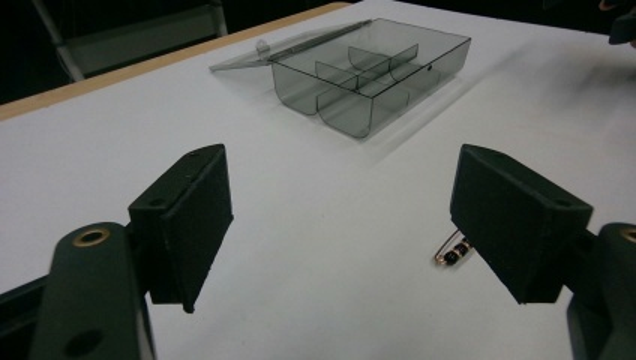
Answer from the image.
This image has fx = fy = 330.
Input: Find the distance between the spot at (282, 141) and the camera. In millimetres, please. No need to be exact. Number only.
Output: 297
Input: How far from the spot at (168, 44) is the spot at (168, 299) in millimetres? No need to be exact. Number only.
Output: 1938
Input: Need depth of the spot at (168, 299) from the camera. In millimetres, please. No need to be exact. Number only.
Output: 77
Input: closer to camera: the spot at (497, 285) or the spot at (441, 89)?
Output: spot at (497, 285)
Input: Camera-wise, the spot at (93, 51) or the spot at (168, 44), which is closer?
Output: spot at (93, 51)
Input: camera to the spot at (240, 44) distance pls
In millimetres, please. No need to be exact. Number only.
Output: 492
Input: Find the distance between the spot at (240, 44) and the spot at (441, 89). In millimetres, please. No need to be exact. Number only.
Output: 304
